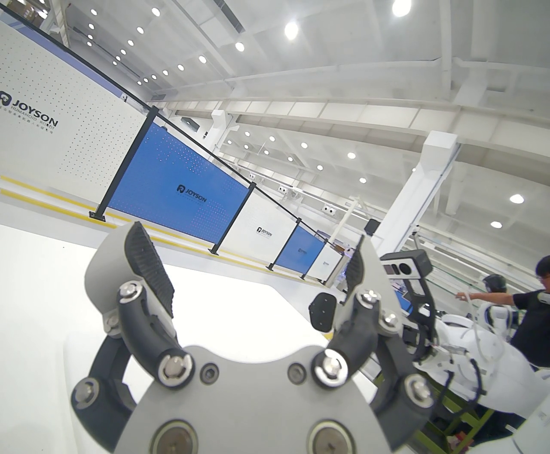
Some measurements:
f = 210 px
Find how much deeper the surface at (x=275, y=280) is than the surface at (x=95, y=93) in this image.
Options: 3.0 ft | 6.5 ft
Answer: 6.5 ft
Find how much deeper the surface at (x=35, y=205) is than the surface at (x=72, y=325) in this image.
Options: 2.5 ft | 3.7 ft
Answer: 3.7 ft
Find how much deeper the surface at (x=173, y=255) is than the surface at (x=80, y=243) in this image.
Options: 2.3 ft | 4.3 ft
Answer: 2.3 ft
